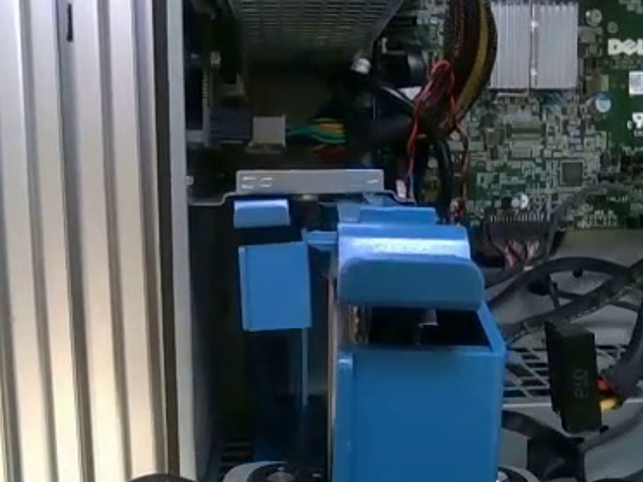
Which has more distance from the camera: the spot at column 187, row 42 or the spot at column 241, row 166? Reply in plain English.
That's the spot at column 241, row 166.
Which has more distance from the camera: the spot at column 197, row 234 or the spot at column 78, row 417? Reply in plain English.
That's the spot at column 78, row 417.
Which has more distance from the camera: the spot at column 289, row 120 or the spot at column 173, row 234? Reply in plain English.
That's the spot at column 289, row 120.
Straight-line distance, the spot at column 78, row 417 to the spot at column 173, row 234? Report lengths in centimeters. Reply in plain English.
Best guess: 21.1 cm.
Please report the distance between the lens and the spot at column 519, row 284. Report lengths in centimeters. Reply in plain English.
Estimated at 35.3 cm.
